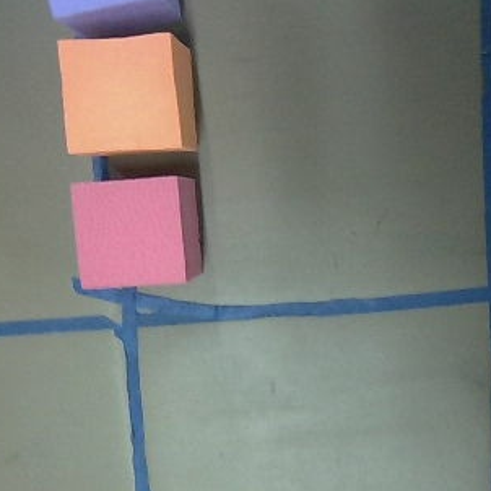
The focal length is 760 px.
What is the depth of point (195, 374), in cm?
49.8
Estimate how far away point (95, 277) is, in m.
0.437
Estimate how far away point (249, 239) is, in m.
0.476
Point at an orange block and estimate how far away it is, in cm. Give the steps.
Pixel: (126, 83)
Endpoints: (64, 99), (193, 91)
Size in pixels = sqrt((193 - 64)**2 + (99 - 91)**2) = 129 px
Real size ~ 7.1 cm
Depth = focal length * real size / size in pixels = 760 * 7.1 / 129 = 41.8 cm
